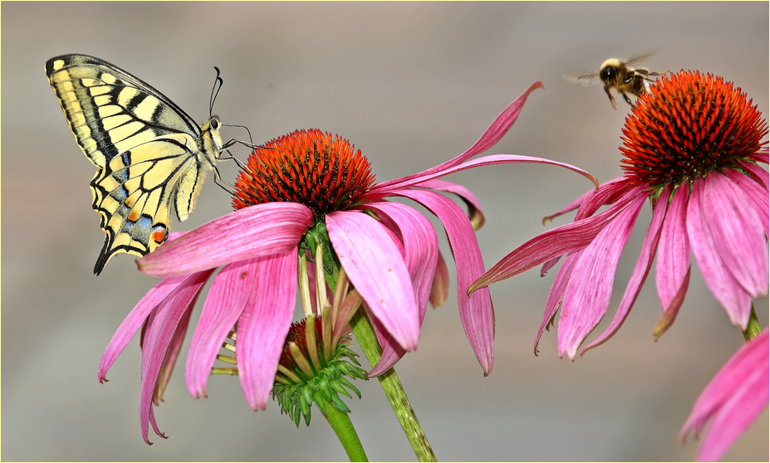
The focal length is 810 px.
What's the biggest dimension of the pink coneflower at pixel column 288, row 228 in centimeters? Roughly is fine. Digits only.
12
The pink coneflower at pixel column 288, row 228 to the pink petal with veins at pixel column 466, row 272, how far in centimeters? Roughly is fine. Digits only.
4
